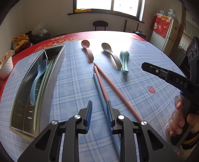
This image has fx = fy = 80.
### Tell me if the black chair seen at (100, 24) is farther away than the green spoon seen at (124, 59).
Yes.

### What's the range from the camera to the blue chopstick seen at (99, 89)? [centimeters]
Roughly 16.3 centimeters from the viewpoint.

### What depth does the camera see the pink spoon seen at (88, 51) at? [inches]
Approximately 9.4 inches.

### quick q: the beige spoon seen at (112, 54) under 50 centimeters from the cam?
Yes.

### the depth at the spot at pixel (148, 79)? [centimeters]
That's 19.7 centimeters.

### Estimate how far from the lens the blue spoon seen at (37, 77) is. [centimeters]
15.8 centimeters or so.

